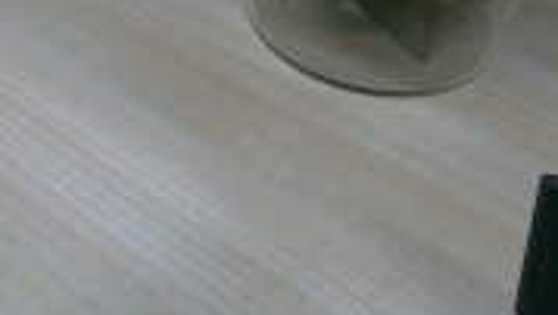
Input: Need the farther of point (250, 251) and point (325, 120) from the camera.
Output: Point (325, 120)
Input: Find the distance between point (369, 300) and point (325, 120).
Output: 4.5cm
Input: Work out how far point (191, 176) is from point (141, 26).
Output: 4.9cm
Input: Answer this for the image: point (235, 151) closer to the camera than point (45, 304)?
Output: No
Input: which one is more distant point (191, 176) or point (141, 26)
Output: Point (141, 26)
